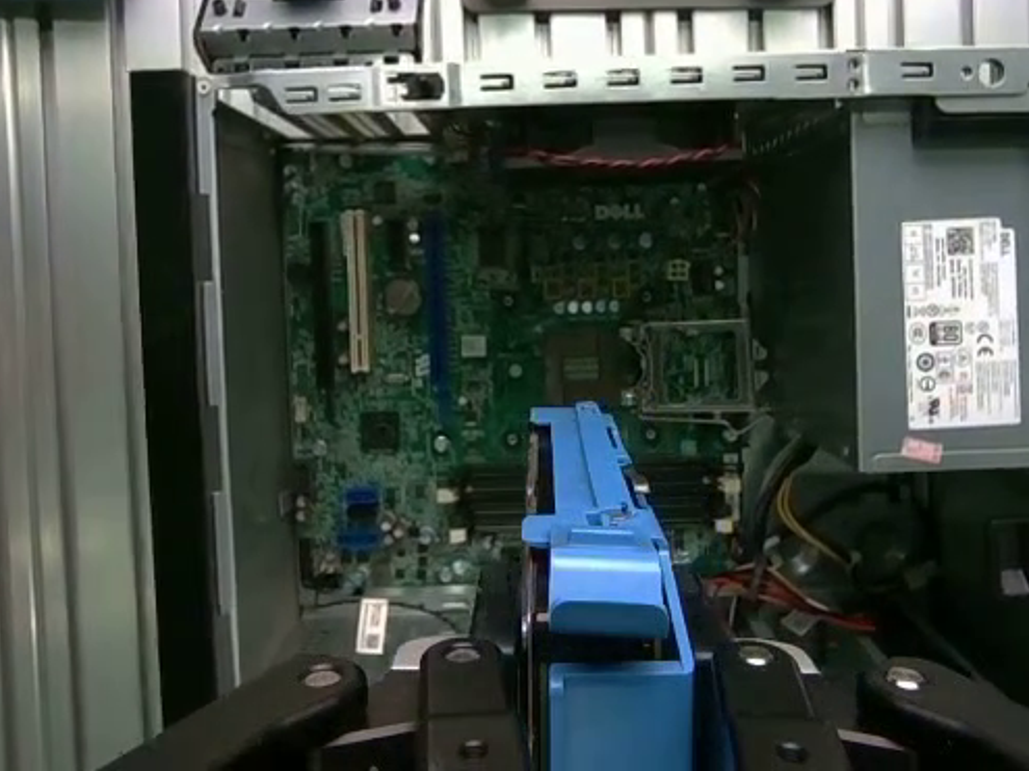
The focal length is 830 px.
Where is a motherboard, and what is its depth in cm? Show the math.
Location: (466, 294)
Endpoints: (292, 373), (755, 353)
Size in pixels = sqrt((755 - 292)^2 + (373 - 353)^2) = 463 px
Physical size ≈ 24.6 cm
Depth = focal length * physical size / size in pixels = 830 * 24.6 / 463 = 44.1 cm
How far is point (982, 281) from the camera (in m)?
0.30
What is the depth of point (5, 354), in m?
0.46
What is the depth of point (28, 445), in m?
0.47
